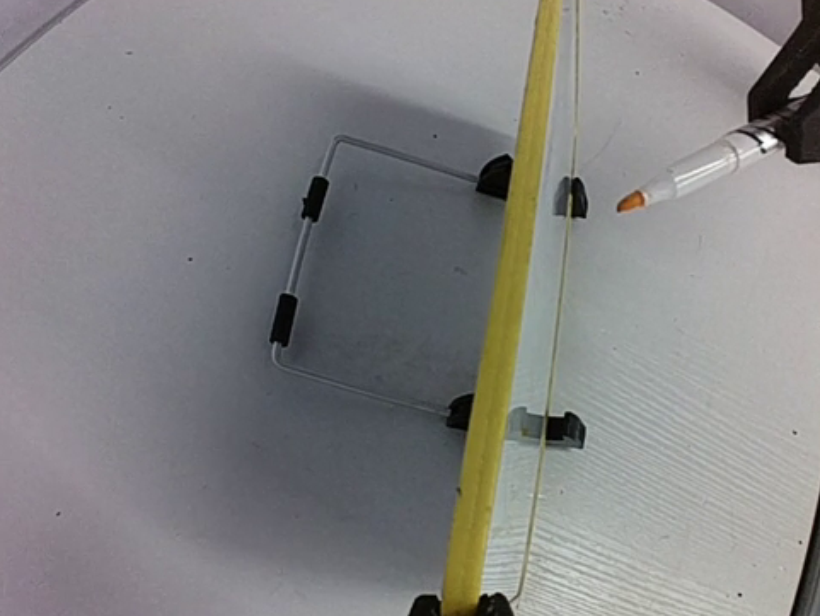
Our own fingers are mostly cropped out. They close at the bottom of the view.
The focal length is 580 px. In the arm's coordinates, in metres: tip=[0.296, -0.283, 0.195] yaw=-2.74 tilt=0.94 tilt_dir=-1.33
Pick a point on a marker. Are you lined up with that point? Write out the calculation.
Marker: pixel (756, 140)
Going straight down, the gripper lands at: (387, 599)
Gap right in the picture ≈ 0.070 m
Gap up in the picture ≈ 0.103 m
Picture right, in the arm's axes = (cos(yaw), sin(yaw)) = (cos(-2.74), sin(-2.74)) = (-0.920, -0.391)
Picture up, in the arm's axes = (-sin(yaw), cos(yaw)) = (0.391, -0.920)
Move = gap right × picture right + gap up × picture up = 0.070 × (-0.920, -0.391) + 0.103 × (0.391, -0.920) = (-0.024, -0.122) m
Target = tip + move = (0.296, -0.283) + (-0.024, -0.122) = (0.272, -0.405) m
Distance to move = √((-0.024)² + (-0.122)²) = 0.124 m
Lined up (within 0.02 m)? 0.124 ≥ 0.02, so no
